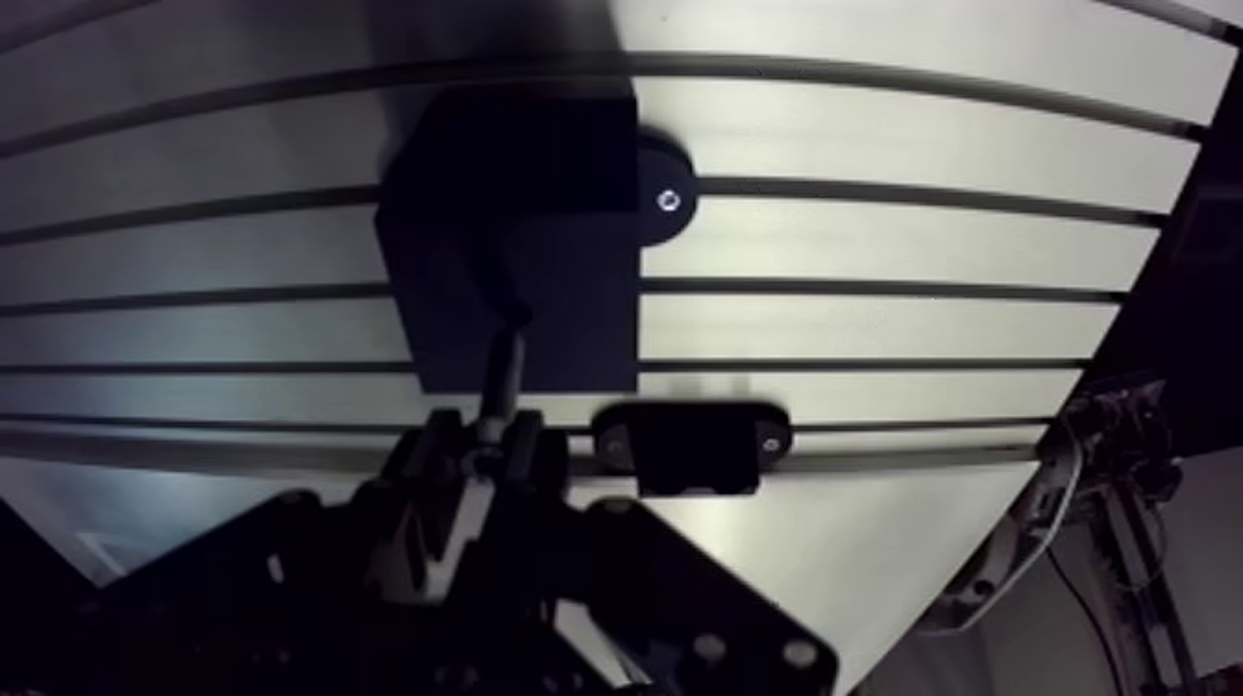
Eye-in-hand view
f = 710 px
Question: Width of the small black holder greater than 6 cm?
Answer: No.

Question: How long is it, the small black holder?
Answer: Roughly 10.2 cm.

Question: How far from the camera would you say the small black holder is?
Answer: Roughly 35.2 cm.

